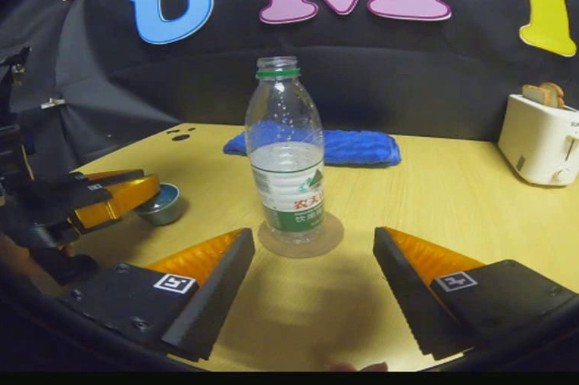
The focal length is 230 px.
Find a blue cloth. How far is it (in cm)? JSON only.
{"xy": [367, 149], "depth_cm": 39.9}
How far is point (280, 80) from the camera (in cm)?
16.1
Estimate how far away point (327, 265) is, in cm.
19.9
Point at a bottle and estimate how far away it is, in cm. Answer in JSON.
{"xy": [283, 124], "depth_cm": 16.5}
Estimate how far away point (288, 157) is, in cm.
17.6
